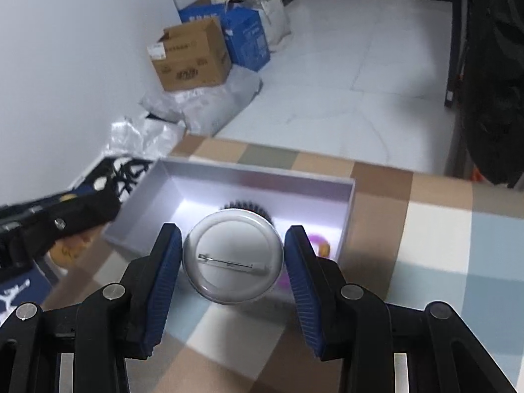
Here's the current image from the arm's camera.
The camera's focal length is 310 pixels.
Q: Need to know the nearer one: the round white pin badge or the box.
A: the round white pin badge
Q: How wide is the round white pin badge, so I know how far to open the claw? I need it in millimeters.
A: 38 mm
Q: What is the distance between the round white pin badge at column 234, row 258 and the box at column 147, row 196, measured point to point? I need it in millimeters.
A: 178 mm
